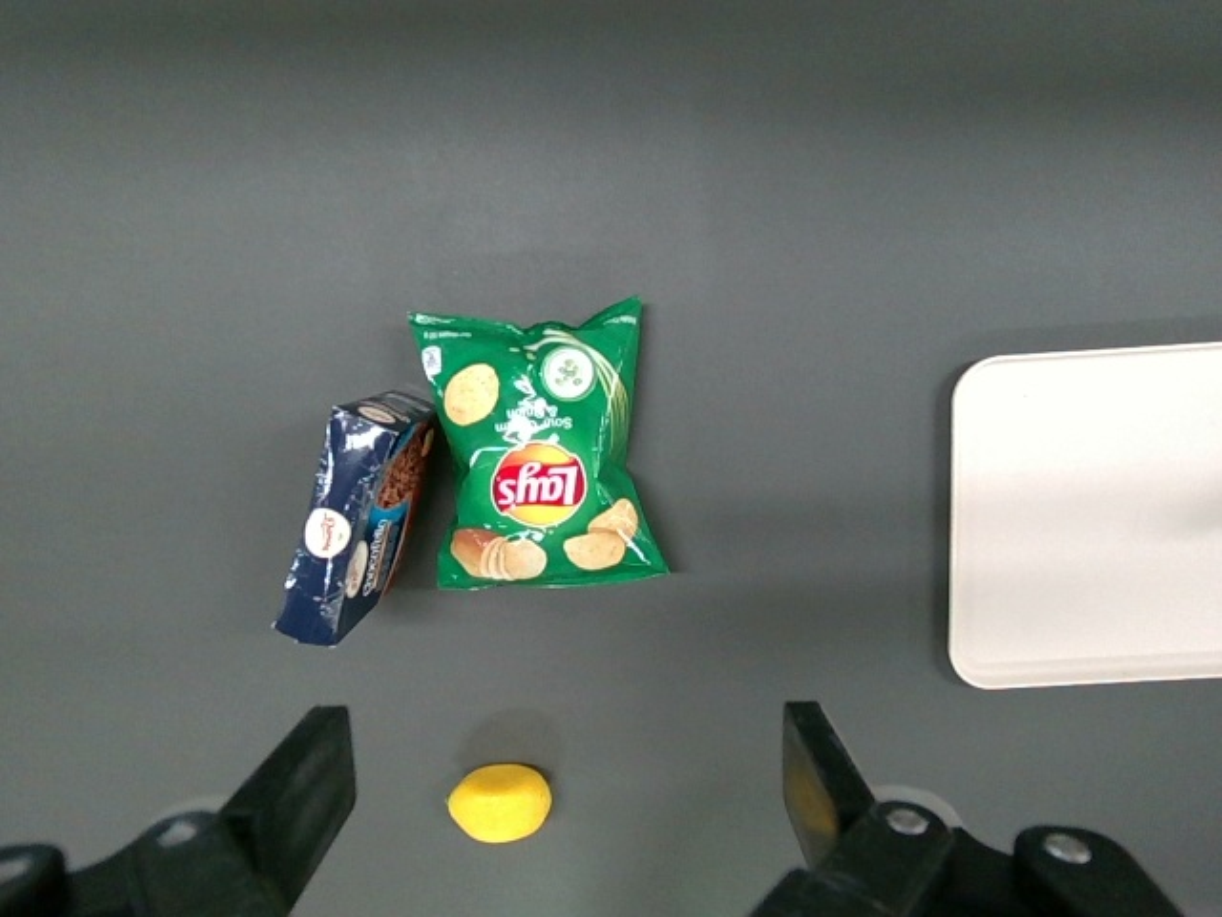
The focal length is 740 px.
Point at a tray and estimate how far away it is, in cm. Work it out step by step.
Position in the image: (1089, 449)
Edges: (1085, 352), (1085, 682)
Apparent size = 682 - 352 = 330 px
Physical size ~ 25.7 cm
Distance = focal length * physical size / apparent size = 740 * 25.7 / 330 = 57.6 cm
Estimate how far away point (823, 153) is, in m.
0.51
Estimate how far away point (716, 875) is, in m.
0.61
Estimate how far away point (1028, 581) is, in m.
0.56
